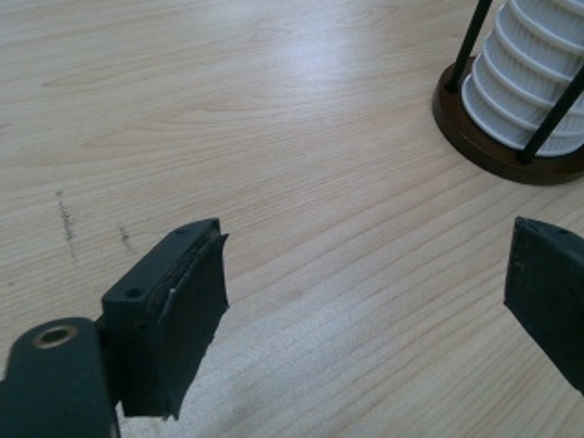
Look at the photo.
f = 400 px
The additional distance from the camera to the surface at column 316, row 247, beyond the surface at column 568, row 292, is 11.1 cm.
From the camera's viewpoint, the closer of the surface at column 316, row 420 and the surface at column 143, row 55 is the surface at column 316, row 420.
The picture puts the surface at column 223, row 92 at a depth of 24.1 cm.
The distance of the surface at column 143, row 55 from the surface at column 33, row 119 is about 7.5 cm.
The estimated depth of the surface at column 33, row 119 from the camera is 22.0 cm.
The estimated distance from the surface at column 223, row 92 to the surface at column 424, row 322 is 17.2 cm.
